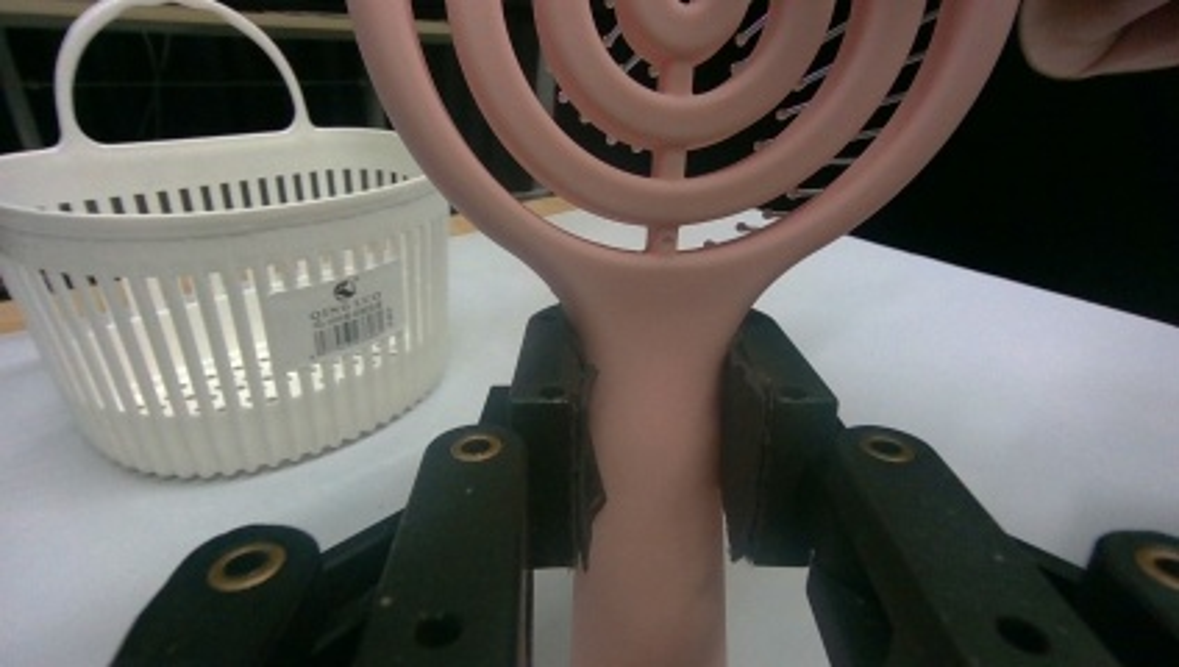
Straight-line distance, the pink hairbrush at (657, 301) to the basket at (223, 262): 15.1cm.
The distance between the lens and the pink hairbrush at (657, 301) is 8.7cm.
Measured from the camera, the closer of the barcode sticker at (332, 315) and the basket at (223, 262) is the basket.
